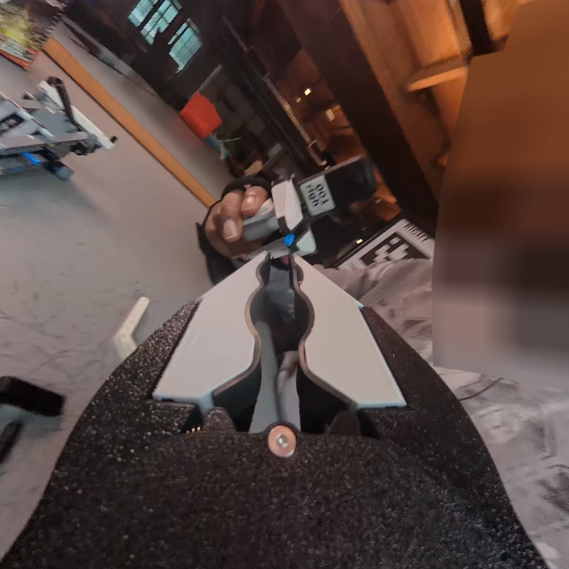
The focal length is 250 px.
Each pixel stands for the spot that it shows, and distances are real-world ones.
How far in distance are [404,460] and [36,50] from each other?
60.5 centimetres

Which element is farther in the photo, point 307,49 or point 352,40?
point 307,49

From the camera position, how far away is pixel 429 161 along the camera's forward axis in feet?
13.177

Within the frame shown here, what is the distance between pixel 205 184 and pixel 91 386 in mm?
626

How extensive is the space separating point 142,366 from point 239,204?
0.202 m

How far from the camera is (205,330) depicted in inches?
3.27

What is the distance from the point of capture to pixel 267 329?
1.377 ft

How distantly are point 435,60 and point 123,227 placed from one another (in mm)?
4469

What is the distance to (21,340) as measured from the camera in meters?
0.137

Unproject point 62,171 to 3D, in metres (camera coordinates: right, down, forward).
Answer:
(-0.230, -0.117, 0.252)

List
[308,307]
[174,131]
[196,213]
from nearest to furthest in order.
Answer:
[308,307]
[196,213]
[174,131]

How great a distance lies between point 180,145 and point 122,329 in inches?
30.38

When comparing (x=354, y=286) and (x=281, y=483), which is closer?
(x=281, y=483)

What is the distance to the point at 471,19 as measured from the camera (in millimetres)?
2065

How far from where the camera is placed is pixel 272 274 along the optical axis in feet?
1.271

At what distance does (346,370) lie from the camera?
72 millimetres

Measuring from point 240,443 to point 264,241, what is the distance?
0.753 feet

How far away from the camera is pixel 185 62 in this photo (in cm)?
412.0

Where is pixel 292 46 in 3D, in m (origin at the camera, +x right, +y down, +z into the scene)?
(0.136, -4.141, 4.280)

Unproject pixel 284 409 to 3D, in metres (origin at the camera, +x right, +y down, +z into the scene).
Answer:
(-0.001, 0.144, 0.288)

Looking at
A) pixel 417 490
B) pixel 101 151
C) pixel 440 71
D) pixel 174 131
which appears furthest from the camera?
pixel 440 71

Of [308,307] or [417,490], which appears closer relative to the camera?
[417,490]

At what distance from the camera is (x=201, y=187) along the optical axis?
0.641 metres
